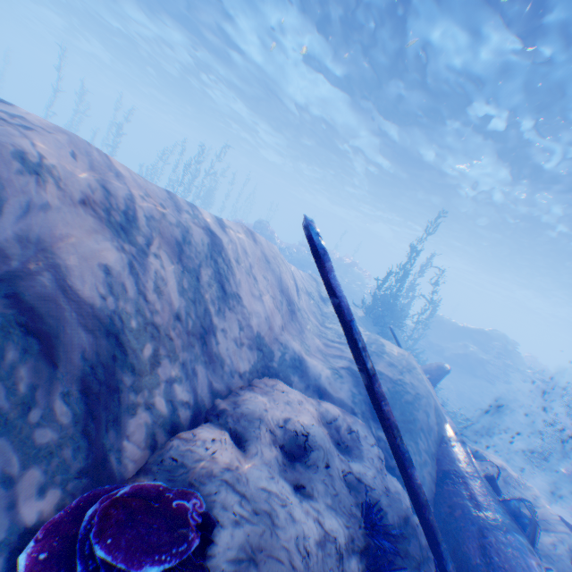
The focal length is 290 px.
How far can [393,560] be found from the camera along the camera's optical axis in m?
3.95

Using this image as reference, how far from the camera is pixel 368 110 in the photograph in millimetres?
17875

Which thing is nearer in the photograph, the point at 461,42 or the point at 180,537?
the point at 180,537

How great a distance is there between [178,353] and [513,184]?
21.7 metres

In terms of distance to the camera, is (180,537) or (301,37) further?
(301,37)

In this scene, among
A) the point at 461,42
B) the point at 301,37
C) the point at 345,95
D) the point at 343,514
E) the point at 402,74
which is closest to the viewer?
the point at 343,514

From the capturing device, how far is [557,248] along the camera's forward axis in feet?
74.9

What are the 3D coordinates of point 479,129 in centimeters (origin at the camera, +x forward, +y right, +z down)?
(1438, 973, -789)

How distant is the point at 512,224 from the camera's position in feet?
75.4

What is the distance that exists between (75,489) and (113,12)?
112ft

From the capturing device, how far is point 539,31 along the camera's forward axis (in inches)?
349

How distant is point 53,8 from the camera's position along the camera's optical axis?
98.3 ft

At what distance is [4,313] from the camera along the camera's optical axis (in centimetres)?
230

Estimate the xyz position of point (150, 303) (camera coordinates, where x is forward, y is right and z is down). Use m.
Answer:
(3.71, -1.76, 0.23)

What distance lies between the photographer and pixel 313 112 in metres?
22.0

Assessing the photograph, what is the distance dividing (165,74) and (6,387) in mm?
39784

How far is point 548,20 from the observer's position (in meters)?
8.45

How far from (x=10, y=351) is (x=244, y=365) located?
10.9 feet

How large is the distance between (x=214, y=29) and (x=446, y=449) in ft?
80.8

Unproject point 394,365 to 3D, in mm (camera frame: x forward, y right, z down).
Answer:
(8031, 3049, 2221)

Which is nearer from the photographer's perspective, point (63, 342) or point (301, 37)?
point (63, 342)

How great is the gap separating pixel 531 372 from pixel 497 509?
69.5 feet

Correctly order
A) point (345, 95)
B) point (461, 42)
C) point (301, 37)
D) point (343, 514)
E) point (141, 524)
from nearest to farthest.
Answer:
1. point (141, 524)
2. point (343, 514)
3. point (461, 42)
4. point (301, 37)
5. point (345, 95)
